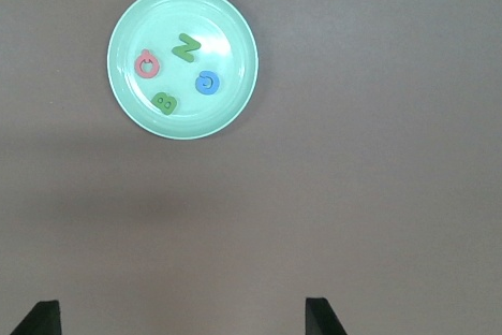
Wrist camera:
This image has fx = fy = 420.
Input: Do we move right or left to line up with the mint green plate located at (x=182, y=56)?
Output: Left
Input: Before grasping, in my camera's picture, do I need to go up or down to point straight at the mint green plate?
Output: Up
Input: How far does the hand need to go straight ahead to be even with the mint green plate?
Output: 41.9 cm
